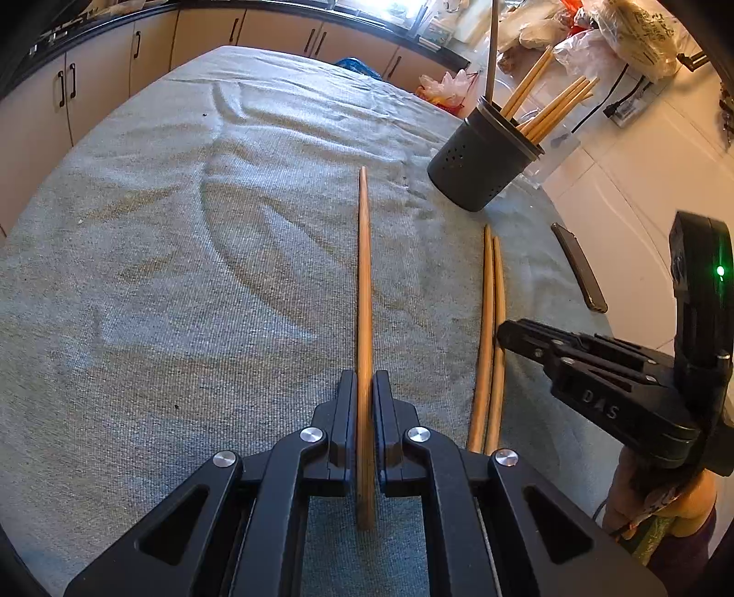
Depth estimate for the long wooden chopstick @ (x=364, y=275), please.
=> 0.161 m
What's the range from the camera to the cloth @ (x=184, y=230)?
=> 0.126 m
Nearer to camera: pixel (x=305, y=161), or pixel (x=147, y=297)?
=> pixel (x=147, y=297)
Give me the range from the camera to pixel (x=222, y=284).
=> 0.123 m
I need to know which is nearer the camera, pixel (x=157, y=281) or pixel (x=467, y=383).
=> pixel (x=157, y=281)
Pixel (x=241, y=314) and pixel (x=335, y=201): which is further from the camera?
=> pixel (x=335, y=201)
